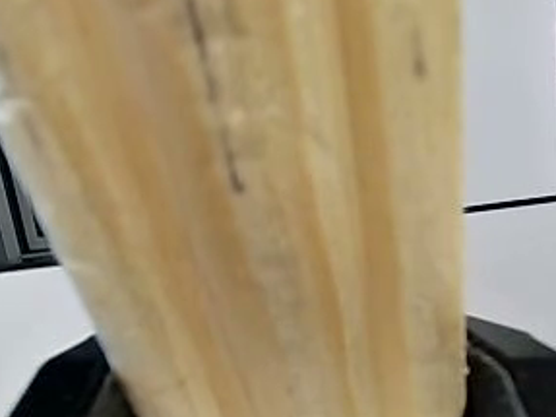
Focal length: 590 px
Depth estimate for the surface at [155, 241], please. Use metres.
0.064
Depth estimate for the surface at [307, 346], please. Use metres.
0.065
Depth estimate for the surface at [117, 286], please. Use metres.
0.064
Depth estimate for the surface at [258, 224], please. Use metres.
0.063
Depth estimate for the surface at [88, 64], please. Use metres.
0.063
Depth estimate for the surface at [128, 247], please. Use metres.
0.064
